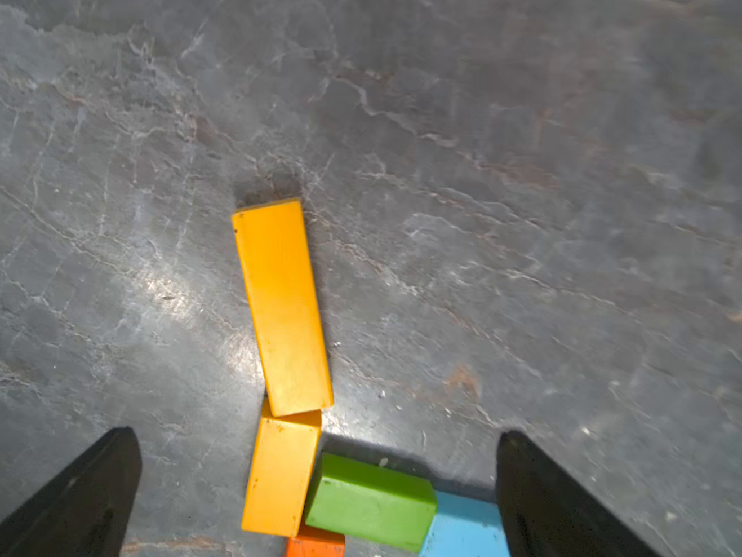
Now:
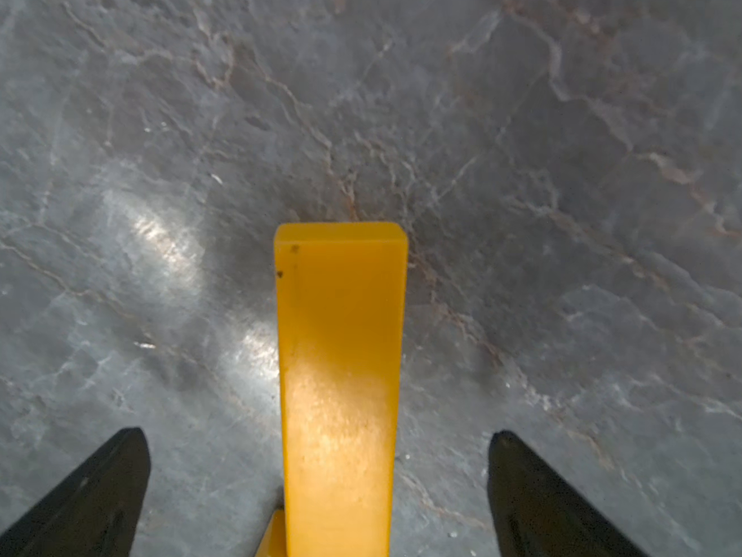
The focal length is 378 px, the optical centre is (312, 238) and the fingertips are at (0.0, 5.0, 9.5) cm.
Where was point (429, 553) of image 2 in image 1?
[370, 413]
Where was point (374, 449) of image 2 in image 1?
[308, 327]
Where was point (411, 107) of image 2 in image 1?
[294, 133]
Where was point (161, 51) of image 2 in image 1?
[158, 128]
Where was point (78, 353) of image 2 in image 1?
[128, 311]
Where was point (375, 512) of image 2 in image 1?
[317, 369]
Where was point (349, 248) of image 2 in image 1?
[269, 210]
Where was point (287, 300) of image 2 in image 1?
[242, 247]
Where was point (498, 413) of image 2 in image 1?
[387, 303]
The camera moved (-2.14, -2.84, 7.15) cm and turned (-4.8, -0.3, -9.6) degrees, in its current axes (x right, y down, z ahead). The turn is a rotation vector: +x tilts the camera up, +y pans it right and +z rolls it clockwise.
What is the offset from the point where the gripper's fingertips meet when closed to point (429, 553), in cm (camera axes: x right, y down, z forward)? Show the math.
Same point in image 1: (370, 413)
Lens distortion: small
With the camera's turn undone = (370, 413) rotated by (4.8, 0.3, 9.6) degrees = (344, 383)
Disparity in y = 383 - 553 = -170 px
Pixels from centre = 383 - 238 = 145 px
Depth = (focal length * move down - pixels from centre * move ahead) / disparity = (378 * (-2.84) - 145 * 7.15) / (-170) = (-1073.52 - 1036.75) / (-170) = -2110.27 / (-170) = 12.4 cm
Right of the camera: about 3.8 cm
Down from the camera: about 9.7 cm
Offset = (right, down, depth) - fingertips = (3.8, 9.7, 12.4) - (0.0, 5.0, 9.5) = (3.8, 4.7, 2.9) cm
Between the fingers? no
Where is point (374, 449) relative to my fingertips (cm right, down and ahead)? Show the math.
Same point in image 1: (308, 327)
Lens distortion: small
With the camera's turn undone = (308, 327) rotated by (4.8, 0.3, 9.6) degrees = (298, 293)
Disparity in y = 293 - 449 = -156 px
Pixels from centre = 293 - 238 = 55 px
Depth = (focal length * move down - pixels from centre * move ahead) / disparity = (378 * (-2.84) - 55 * 7.15) / (-156) = (-1073.52 - 393.25) / (-156) = -1466.77 / (-156) = 9.4 cm
Right of the camera: about 1.5 cm
Down from the camera: about 4.9 cm
Offset = (right, down, depth) - fingertips = (1.5, 4.9, 9.4) - (0.0, 5.0, 9.5) = (1.5, -0.1, -0.1) cm
Between the fingers? yes
